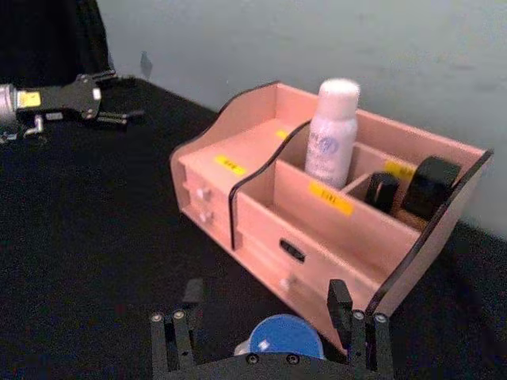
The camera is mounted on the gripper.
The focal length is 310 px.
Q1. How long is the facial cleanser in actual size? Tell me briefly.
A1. 9.9 centimetres, roughly.

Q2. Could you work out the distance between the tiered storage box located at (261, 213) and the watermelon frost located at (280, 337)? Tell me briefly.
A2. About 11.2 centimetres apart.

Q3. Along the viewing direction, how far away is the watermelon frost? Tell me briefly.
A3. Roughly 23.0 centimetres.

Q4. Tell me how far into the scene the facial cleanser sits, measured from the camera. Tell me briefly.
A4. Maybe 28.3 centimetres.

